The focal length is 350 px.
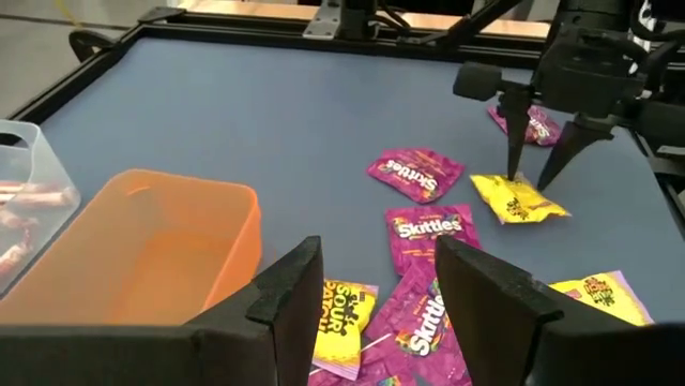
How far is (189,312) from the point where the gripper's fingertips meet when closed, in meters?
0.220

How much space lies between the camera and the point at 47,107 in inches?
17.58

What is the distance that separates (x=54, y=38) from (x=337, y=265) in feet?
10.870

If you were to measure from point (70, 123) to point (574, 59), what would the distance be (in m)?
0.553

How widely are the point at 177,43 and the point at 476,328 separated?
2.136ft

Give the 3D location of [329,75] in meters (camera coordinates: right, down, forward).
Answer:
(-0.023, -0.175, 0.503)

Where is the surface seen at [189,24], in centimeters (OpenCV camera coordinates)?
(-27.1, -30.0, 60.1)

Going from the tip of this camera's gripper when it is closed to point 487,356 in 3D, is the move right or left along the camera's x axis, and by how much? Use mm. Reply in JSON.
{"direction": "right", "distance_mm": 21}

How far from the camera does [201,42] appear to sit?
0.577 meters

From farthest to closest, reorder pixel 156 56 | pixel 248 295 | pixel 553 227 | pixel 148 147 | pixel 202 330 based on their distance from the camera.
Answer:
pixel 156 56
pixel 148 147
pixel 553 227
pixel 248 295
pixel 202 330

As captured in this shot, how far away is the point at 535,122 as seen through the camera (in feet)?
1.371

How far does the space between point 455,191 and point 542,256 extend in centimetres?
9.8

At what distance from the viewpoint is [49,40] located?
8.192 ft

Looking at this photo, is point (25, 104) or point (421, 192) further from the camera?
point (25, 104)

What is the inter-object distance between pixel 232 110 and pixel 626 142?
0.479 m

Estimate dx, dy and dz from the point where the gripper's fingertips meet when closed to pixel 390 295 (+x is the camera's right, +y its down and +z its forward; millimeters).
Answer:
(26, 61, 170)

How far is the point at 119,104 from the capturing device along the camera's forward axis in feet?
1.519

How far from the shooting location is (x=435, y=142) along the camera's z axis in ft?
1.328

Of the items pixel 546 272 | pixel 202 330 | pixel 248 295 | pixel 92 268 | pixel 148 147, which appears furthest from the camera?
pixel 148 147

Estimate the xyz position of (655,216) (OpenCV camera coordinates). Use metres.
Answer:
(0.298, 0.019, 0.329)

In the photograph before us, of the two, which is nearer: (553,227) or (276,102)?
(553,227)

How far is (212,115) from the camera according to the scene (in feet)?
1.457

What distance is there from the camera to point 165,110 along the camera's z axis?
0.451 metres

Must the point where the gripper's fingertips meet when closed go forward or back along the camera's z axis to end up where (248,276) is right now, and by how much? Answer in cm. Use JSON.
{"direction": "forward", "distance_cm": 16.8}

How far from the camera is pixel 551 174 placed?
33.1 cm

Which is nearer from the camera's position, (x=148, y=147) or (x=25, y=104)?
(x=148, y=147)

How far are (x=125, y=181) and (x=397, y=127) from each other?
291mm
